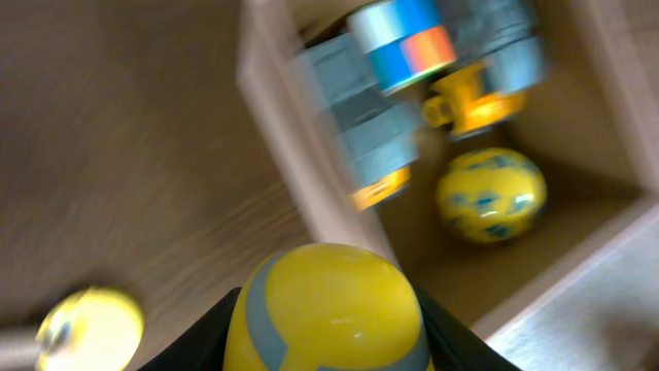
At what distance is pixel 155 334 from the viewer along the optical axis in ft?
0.68

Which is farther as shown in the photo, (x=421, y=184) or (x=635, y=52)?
(x=635, y=52)

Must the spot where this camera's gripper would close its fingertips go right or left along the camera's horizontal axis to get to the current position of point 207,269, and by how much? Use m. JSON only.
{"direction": "left", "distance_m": 0.079}

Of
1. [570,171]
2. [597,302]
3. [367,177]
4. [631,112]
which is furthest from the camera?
[597,302]

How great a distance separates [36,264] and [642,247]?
0.51m

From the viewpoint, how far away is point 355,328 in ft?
0.22

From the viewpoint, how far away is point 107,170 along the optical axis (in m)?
0.20

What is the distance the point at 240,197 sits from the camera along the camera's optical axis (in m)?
0.23

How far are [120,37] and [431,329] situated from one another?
0.24 metres

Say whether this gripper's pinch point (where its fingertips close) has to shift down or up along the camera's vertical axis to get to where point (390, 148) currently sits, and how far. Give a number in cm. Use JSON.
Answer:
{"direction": "up", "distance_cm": 5.3}

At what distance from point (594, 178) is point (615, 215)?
0.113 feet

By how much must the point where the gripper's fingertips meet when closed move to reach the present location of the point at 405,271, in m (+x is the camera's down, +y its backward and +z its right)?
(0.031, -0.159, 0.058)

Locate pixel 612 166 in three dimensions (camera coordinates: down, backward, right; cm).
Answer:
(-1.3, -21.7, 18.5)

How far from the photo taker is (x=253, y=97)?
22.8 cm

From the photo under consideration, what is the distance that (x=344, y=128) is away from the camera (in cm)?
16.6

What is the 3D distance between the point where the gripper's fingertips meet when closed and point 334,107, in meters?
0.11

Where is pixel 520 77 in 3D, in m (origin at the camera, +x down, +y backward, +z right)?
(-0.068, -0.209, 0.120)

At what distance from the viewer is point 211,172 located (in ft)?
0.72

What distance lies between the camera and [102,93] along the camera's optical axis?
205 mm

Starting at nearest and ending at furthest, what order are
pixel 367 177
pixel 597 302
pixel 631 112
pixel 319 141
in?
1. pixel 319 141
2. pixel 367 177
3. pixel 631 112
4. pixel 597 302

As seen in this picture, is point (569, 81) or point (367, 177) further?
point (569, 81)

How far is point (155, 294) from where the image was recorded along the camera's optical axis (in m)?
0.21

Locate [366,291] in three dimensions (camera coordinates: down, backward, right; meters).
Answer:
(0.023, -0.074, 0.008)

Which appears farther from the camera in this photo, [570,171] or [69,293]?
[570,171]

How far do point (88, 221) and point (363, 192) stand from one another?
0.545ft

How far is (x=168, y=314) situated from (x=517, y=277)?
8.38 inches
